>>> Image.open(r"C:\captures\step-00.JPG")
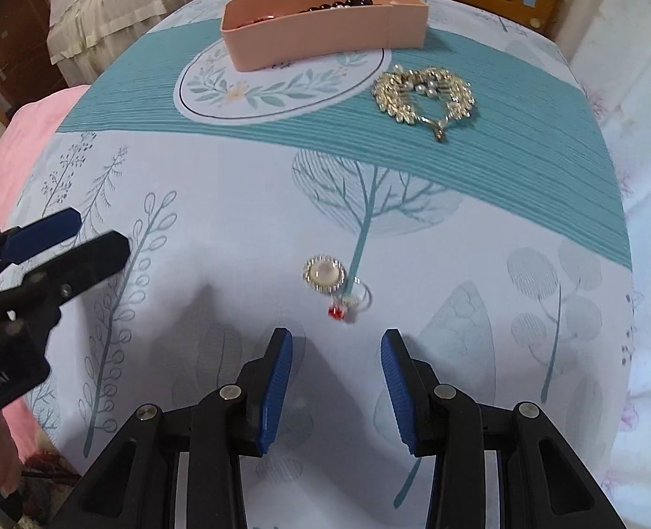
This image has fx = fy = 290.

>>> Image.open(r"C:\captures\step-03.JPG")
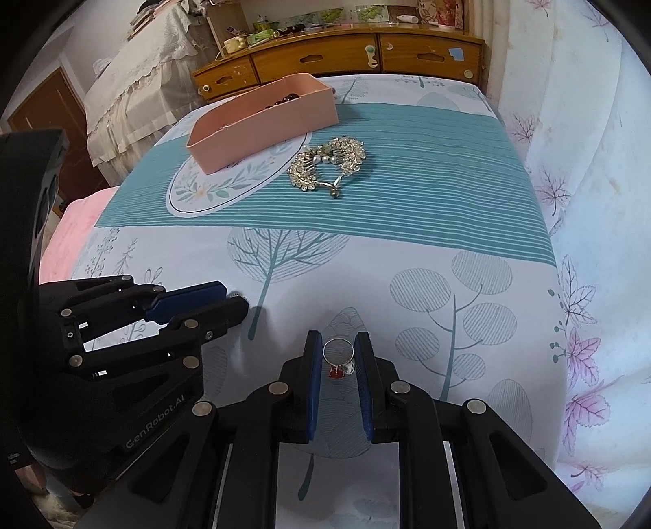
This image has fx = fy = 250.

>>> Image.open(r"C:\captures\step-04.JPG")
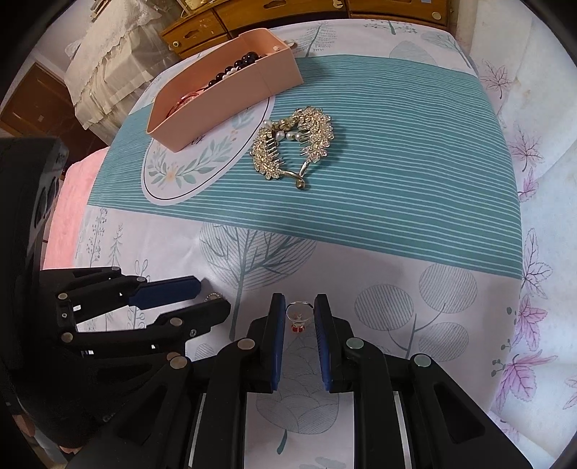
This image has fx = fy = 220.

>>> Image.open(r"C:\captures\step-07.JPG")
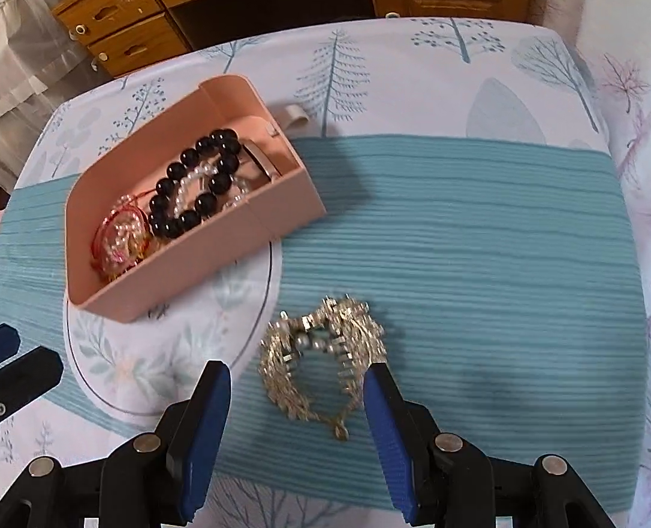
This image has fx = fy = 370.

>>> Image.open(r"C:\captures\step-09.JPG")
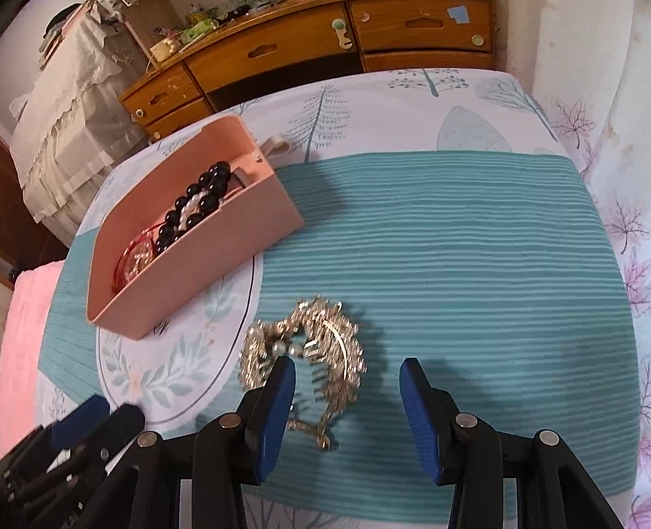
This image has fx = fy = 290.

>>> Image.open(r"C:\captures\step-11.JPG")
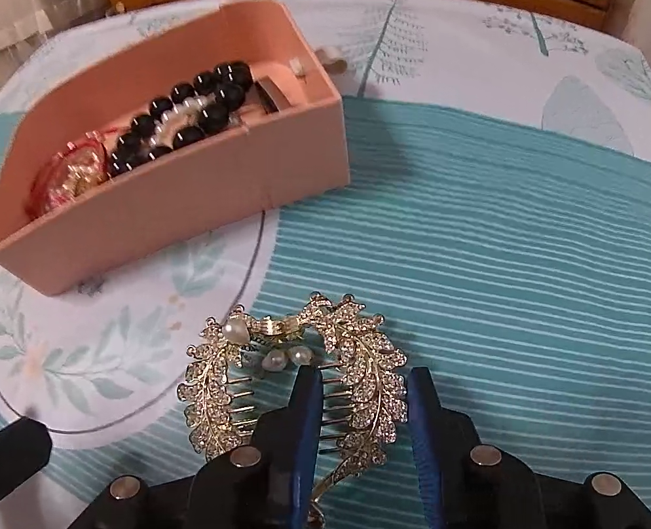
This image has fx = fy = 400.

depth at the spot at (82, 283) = 0.167 m
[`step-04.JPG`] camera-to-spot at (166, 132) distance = 0.184 m
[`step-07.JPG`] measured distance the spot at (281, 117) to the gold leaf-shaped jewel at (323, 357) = 0.159 m
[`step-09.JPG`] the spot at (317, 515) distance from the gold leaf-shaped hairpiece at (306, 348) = 0.088 m
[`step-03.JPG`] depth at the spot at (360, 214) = 0.180 m
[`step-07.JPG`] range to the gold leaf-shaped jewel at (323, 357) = 0.195 m
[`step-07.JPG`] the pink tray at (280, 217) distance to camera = 0.214 m
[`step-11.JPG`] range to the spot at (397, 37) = 0.235 m
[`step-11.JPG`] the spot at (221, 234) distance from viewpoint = 0.169 m
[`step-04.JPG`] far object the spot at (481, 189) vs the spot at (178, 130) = The spot at (178, 130)
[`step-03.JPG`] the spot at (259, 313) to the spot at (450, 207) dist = 0.157 m
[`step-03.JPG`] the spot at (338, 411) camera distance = 0.121 m
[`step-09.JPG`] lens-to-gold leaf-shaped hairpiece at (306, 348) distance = 0.142 m
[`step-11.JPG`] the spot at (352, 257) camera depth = 0.156 m
